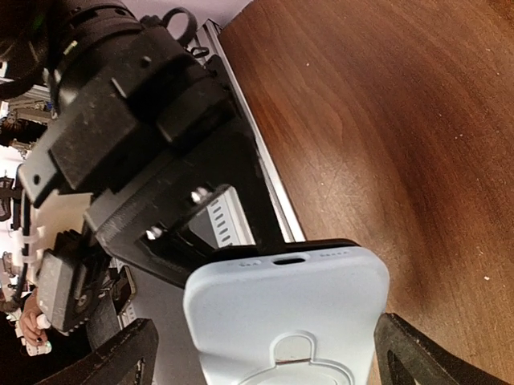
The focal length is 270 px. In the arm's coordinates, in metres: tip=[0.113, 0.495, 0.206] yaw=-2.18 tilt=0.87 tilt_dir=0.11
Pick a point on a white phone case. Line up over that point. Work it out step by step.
White phone case: pixel (293, 324)
Going straight down, the gripper lands at: (265, 336)
Error right in the image ≈ 0.011 m
Error up in the image ≈ 0.007 m
Image right, in the arm's axes = (cos(yaw), sin(yaw)) = (cos(-2.18), sin(-2.18)) = (-0.572, -0.820)
Image up, in the arm's axes = (-sin(yaw), cos(yaw)) = (0.820, -0.572)
Move = error right × image right + error up × image up = 0.011 × (-0.572, -0.820) + 0.007 × (0.820, -0.572) = (-0.001, -0.013) m
Goal = tip + move = (0.113, 0.495) + (-0.001, -0.013) = (0.112, 0.482) m
Distance to move = √((-0.001)² + (-0.013)²) = 0.013 m
Lined up to begin with (within 0.02 m)? 0.013 < 0.02, so yes
